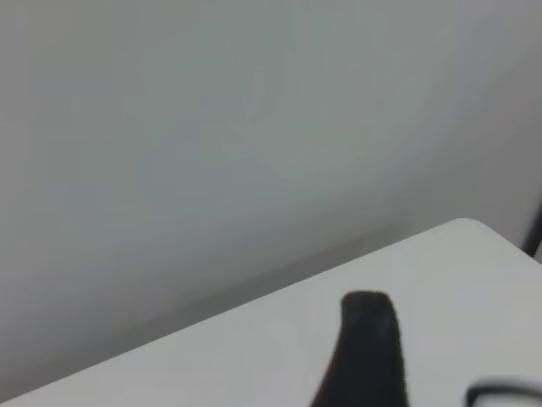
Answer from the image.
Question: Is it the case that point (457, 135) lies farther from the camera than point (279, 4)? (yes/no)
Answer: yes

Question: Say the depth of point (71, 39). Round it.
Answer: 62 centimetres, roughly.

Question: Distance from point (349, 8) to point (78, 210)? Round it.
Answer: Estimated: 32 centimetres.

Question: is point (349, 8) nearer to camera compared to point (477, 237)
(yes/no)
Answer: yes

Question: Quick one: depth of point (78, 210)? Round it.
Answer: Maybe 72 centimetres.

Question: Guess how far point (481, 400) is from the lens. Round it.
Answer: Estimated at 76 centimetres.

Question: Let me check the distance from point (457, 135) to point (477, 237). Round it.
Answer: About 15 centimetres apart.

